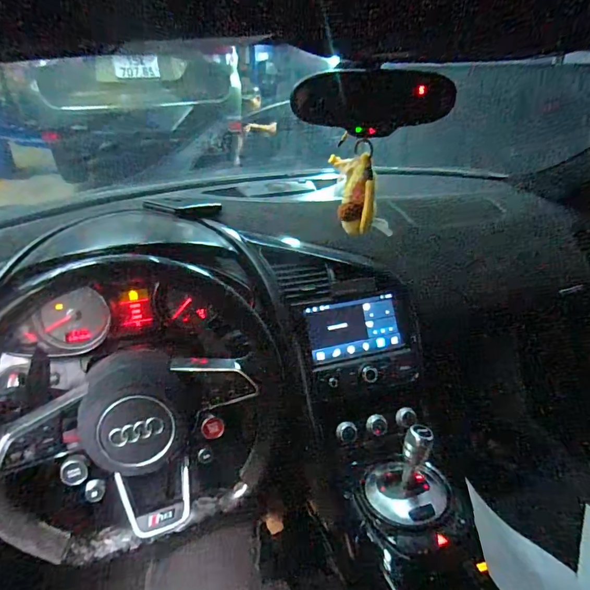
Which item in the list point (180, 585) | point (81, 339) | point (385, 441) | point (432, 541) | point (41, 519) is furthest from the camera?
point (385, 441)

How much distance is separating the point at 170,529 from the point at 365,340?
43.4cm

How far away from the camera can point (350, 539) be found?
24.46 inches

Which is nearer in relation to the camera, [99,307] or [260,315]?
[99,307]

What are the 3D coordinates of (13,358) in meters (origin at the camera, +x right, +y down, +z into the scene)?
(-0.419, 0.095, 0.616)

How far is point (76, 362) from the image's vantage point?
0.640 m

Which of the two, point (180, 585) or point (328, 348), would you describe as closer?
point (180, 585)

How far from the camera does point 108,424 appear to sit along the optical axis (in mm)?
458

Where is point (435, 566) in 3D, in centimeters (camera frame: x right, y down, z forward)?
(19.1, 37.0, 56.3)

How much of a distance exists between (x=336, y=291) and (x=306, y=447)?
0.914 feet

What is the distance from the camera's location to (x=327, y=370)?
72.8 centimetres

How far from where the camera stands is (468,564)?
544 millimetres

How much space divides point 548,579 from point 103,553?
62.9 centimetres

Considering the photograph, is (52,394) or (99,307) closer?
(52,394)

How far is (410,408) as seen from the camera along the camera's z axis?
73.4 centimetres

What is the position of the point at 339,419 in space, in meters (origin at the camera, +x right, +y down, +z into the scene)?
(0.076, 0.214, 0.709)

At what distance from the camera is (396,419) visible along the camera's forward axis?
730 mm

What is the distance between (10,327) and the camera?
0.614 metres

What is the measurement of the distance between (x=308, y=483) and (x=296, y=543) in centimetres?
8.5

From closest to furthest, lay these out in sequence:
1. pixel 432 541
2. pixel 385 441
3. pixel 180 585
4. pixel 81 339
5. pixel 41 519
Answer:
pixel 41 519 → pixel 180 585 → pixel 432 541 → pixel 81 339 → pixel 385 441

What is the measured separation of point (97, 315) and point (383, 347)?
0.492 m

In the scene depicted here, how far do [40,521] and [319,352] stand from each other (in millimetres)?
457

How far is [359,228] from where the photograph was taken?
622mm
